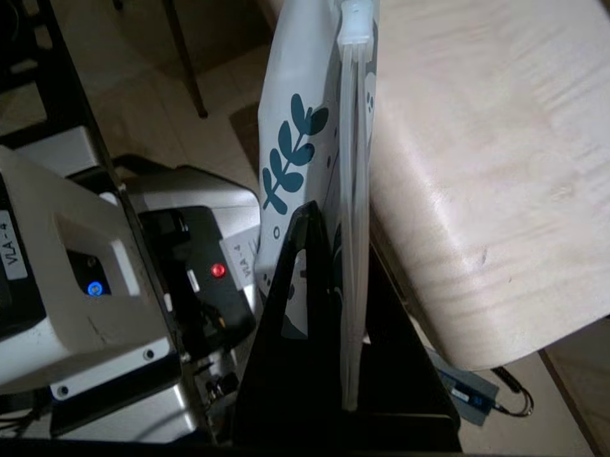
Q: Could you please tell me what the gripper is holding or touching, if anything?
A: A white patterned bag
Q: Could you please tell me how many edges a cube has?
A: 12 edges
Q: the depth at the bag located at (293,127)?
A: That's 128 mm.
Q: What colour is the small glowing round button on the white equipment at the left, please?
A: The small glowing button is blue.
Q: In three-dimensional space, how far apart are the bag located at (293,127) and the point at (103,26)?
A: I'd say 1265 mm.
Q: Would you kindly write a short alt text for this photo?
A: A black robot gripper holds a white bag with a leaf print beside a pale wooden table.
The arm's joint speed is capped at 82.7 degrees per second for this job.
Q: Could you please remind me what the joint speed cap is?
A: 82.7 degrees per second
